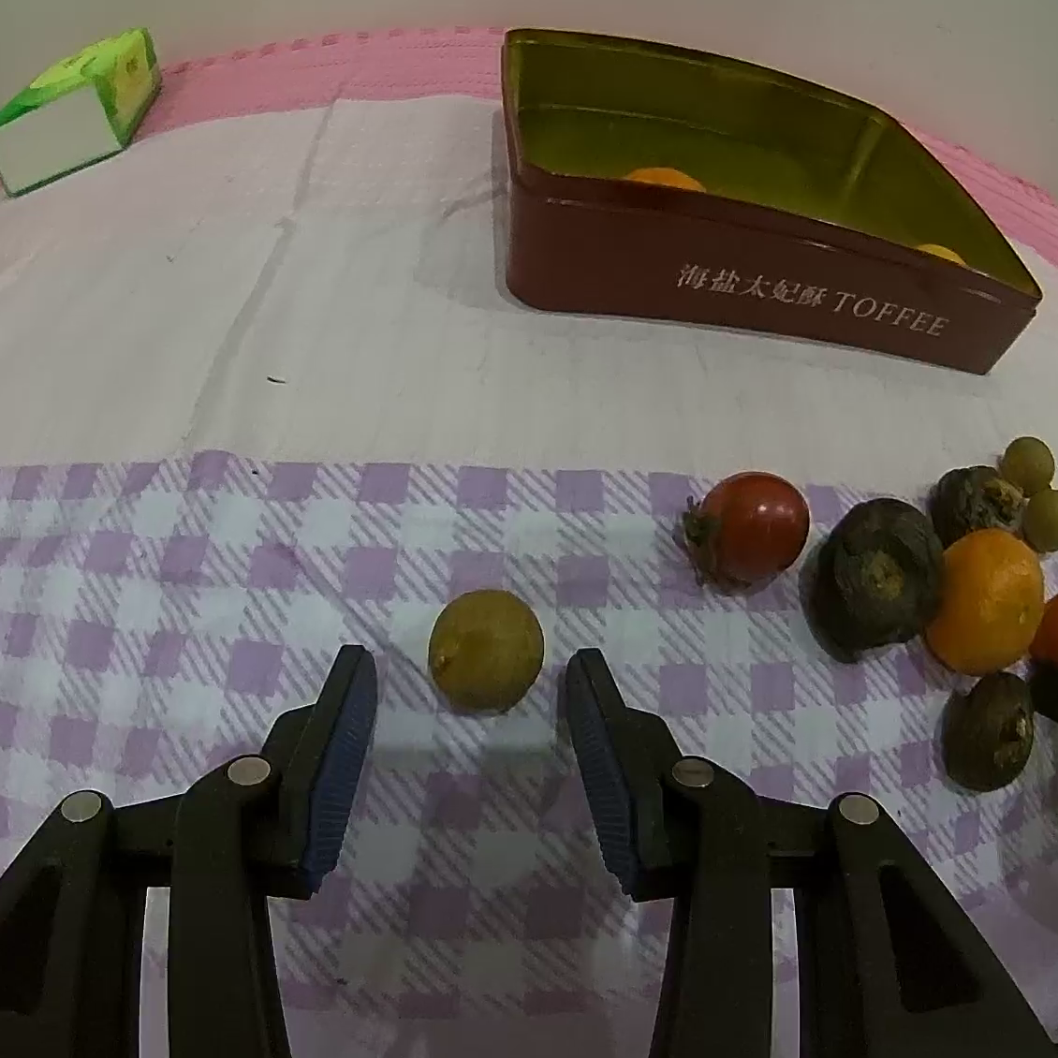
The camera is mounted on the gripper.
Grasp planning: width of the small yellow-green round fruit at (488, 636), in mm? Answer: The small yellow-green round fruit at (488, 636): about 23 millimetres.
